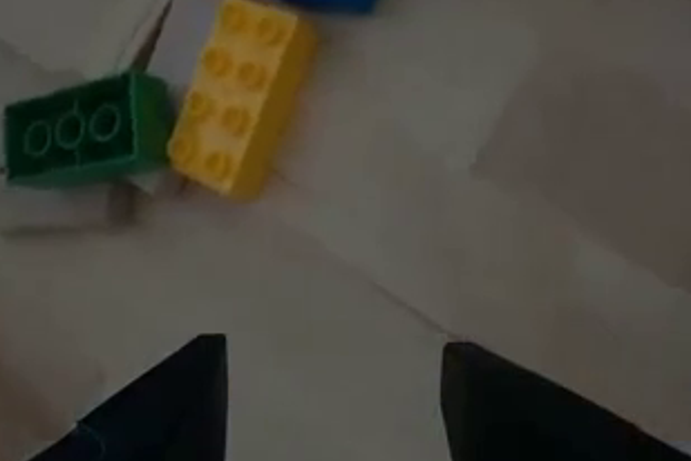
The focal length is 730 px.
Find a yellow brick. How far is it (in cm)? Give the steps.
Pixel: (242, 90)
Edges: (210, 188), (276, 3)
Span in pixels = √((276 - 210)² + (188 - 3)²) = 196 px
Real span ≈ 6.6 cm
Depth = focal length · real span / span in pixels = 730 · 6.6 / 196 = 24.6 cm
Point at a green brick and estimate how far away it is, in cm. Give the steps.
Pixel: (86, 128)
Edges: (74, 87), (102, 181)
Span in pixels = √((102 - 74)² + (181 - 87)²) = 98 px
Real span ≈ 3.5 cm
Depth = focal length · real span / span in pixels = 730 · 3.5 / 98 = 26.1 cm
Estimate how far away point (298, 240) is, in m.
0.257
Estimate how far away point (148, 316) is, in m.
0.287
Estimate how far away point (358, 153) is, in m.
0.248
